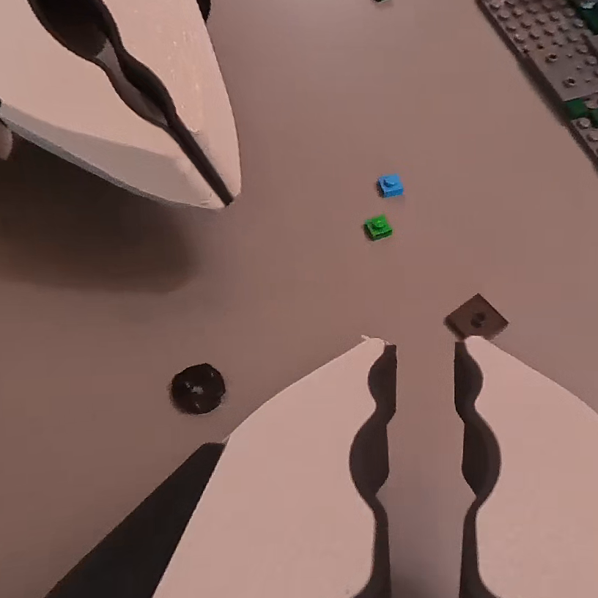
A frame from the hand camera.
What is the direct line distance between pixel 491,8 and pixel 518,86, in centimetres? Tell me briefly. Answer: Pixel 491,8 and pixel 518,86 sit about 4.8 centimetres from each other.
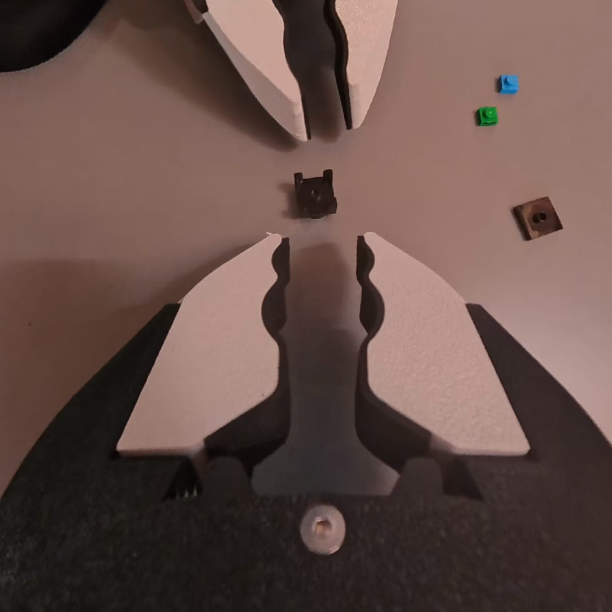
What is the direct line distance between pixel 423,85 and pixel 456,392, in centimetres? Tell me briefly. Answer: Pixel 423,85 and pixel 456,392 sit about 15.7 centimetres from each other.
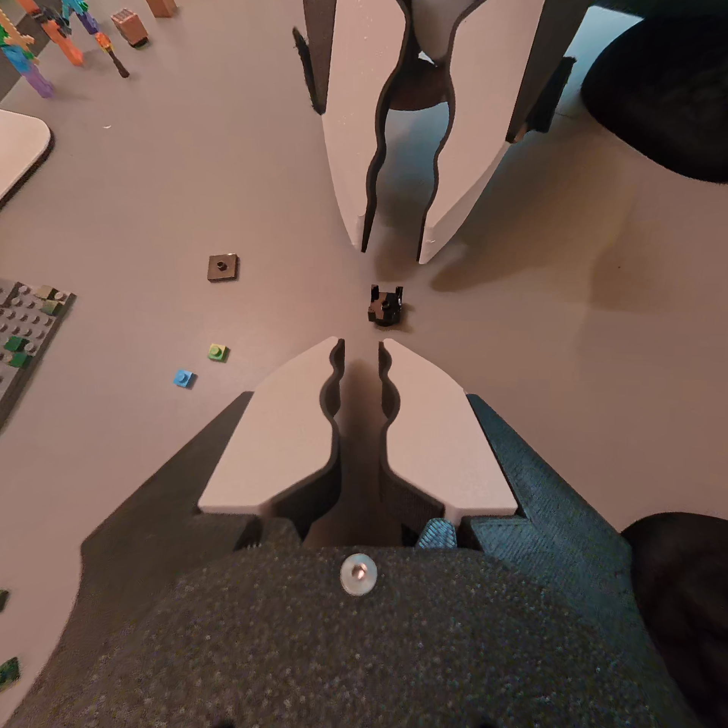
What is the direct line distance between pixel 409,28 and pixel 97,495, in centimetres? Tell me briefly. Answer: Pixel 409,28 and pixel 97,495 sit about 23.4 centimetres from each other.
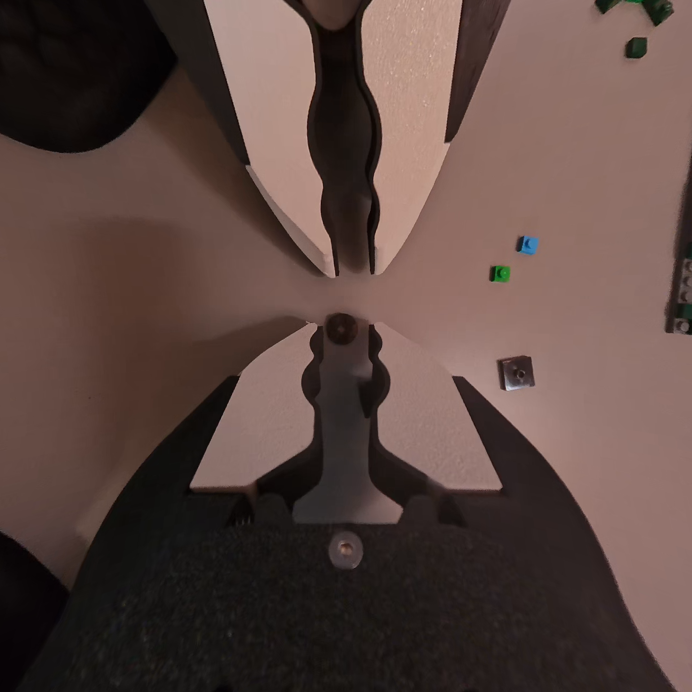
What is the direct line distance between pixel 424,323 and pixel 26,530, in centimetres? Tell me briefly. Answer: Pixel 424,323 and pixel 26,530 sit about 22.4 centimetres from each other.
